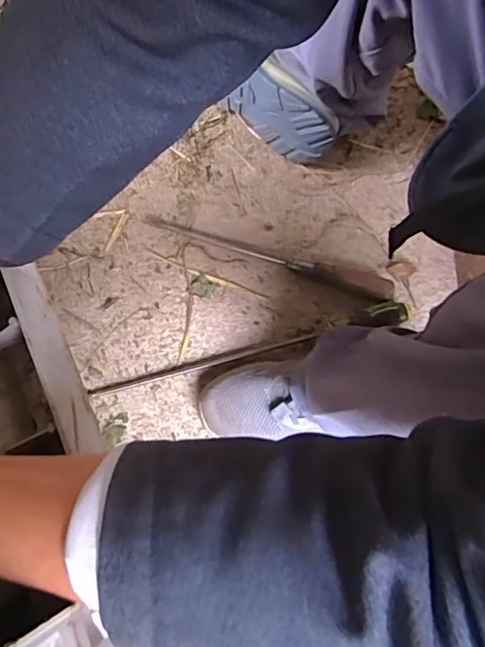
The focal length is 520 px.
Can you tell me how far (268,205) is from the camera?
710 millimetres

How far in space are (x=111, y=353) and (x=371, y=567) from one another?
0.46 m

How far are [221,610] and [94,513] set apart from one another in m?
0.06

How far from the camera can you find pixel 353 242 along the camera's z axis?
718mm

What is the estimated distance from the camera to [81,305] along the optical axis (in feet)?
2.03

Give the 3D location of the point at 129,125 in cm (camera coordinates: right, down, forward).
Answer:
(-5.7, -9.7, 24.2)

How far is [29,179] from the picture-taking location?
242 millimetres

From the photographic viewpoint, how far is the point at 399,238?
1.643 feet

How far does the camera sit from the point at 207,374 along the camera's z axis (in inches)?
24.92

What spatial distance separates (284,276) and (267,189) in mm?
126

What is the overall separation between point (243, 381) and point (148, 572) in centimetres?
39.1

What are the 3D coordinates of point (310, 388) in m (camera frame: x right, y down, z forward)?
(0.052, 0.057, 0.520)

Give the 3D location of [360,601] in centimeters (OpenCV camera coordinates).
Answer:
(3.6, 9.7, 20.6)

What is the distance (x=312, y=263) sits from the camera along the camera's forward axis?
69.7cm

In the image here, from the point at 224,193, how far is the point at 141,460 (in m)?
0.52

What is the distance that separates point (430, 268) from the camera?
0.73 meters

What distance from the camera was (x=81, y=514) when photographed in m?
0.22
